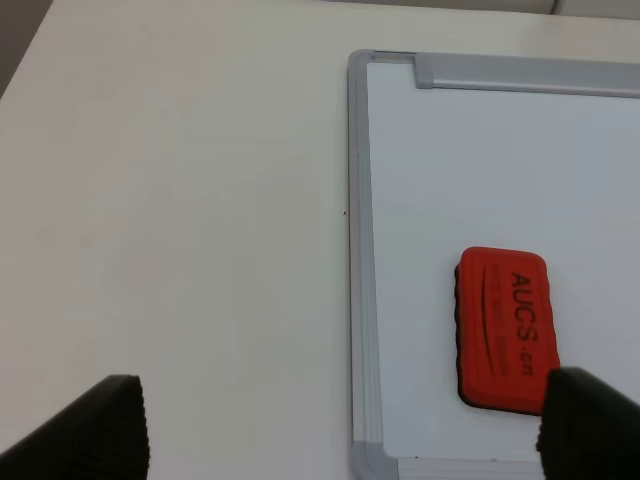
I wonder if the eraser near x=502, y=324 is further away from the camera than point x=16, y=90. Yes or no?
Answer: no
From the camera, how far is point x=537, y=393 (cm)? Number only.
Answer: 35.8
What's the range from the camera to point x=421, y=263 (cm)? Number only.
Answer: 43.4
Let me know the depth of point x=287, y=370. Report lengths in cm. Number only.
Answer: 37.7
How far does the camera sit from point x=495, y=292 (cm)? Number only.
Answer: 40.0
